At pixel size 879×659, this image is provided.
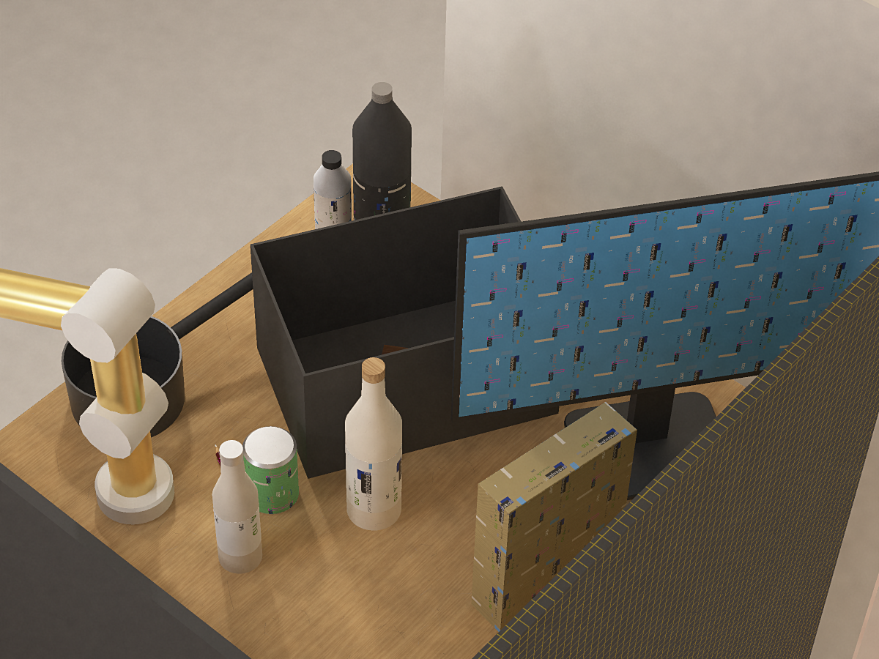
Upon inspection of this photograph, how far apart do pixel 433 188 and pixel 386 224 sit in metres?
1.59

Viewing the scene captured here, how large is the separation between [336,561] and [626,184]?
0.85 metres

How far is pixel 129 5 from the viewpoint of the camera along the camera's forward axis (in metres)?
4.92

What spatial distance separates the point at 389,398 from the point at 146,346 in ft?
1.36

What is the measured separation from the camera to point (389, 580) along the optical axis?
275.8 centimetres

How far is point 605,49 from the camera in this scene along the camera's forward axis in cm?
311.1

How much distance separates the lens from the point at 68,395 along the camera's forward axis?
291.0cm

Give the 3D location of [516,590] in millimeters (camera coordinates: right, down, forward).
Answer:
(101, 340, 2656)

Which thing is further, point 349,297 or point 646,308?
point 349,297

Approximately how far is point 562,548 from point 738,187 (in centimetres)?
71.5

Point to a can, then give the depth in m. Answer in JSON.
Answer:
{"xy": [272, 468], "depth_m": 2.748}

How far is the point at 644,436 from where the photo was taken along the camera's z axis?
2.91 m

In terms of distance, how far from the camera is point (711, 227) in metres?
2.60

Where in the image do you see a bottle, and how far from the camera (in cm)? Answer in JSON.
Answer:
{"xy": [332, 192], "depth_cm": 311.6}

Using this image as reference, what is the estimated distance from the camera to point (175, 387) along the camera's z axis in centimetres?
289.2

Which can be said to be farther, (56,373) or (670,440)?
(56,373)

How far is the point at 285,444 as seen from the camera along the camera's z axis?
2.77m

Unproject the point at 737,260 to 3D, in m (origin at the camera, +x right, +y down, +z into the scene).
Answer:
(0.389, -0.090, 2.654)
